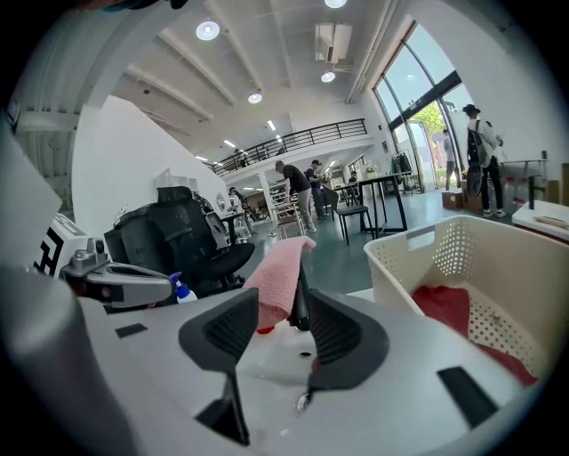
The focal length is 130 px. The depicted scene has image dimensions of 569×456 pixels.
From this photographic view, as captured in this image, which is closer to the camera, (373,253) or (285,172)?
(373,253)

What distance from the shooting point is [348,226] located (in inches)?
90.39

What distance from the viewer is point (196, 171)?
9.943 feet

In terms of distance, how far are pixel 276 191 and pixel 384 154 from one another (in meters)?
4.79

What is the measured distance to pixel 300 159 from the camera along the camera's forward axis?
17.724ft

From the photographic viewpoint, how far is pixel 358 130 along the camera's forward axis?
4.61 meters

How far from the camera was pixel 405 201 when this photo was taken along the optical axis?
2.76 meters

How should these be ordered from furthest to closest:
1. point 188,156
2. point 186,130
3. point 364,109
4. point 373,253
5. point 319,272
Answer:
point 186,130
point 364,109
point 188,156
point 319,272
point 373,253

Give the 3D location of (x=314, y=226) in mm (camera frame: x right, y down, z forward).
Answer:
(611, 28, 2802)

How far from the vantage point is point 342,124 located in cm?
470.3

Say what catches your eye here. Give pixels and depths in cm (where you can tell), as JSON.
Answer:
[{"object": "pink towel", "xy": [280, 272]}, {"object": "black faucet", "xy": [300, 300], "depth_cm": 21.5}]

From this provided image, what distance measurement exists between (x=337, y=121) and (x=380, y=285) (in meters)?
6.79

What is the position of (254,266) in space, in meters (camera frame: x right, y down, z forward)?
(-0.422, 0.567, 1.764)

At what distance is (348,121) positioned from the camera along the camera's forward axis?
4511mm

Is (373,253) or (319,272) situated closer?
(373,253)

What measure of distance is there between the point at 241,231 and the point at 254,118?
5.35 metres

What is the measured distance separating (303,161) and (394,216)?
15.412 ft

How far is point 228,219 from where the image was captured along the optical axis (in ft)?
3.86
